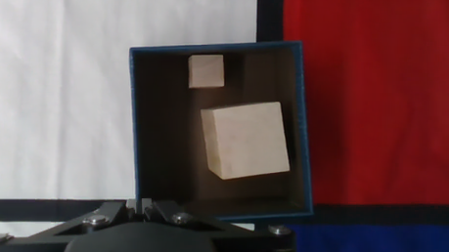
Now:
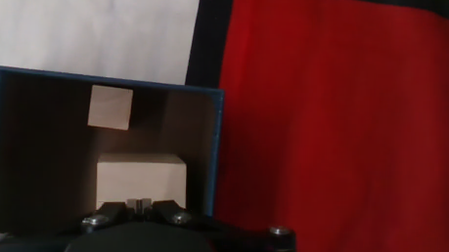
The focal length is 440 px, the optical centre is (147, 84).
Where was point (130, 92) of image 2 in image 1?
[221, 56]
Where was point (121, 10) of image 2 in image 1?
out of view
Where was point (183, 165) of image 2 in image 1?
[277, 103]
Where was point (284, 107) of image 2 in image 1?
[337, 53]
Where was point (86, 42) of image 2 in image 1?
[174, 25]
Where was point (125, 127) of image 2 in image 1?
[222, 84]
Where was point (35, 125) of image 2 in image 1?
[147, 95]
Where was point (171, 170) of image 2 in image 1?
[269, 108]
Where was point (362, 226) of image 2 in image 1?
[412, 137]
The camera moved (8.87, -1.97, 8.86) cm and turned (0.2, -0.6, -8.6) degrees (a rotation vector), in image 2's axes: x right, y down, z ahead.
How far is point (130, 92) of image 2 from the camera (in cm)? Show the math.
In image 1: (221, 56)
Lens distortion: small
With the camera's turn undone = (221, 56) rotated by (-0.2, 0.6, 8.6) degrees = (229, 69)
Disparity in x = 229 - 130 = 99 px
Pixels from centre = 229 - 147 = 82 px
Depth = (focal length * move right - pixels from centre * move ahead) / disparity = (440 * 8.87 - 82 * 8.86) / 99 = (3902.8 - 726.52) / 99 = 3176.28 / 99 = 32.1 cm
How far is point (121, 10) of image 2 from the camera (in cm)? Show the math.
In image 1: out of view, so can't triangulate
Estimated depth ≈ 35.4 cm
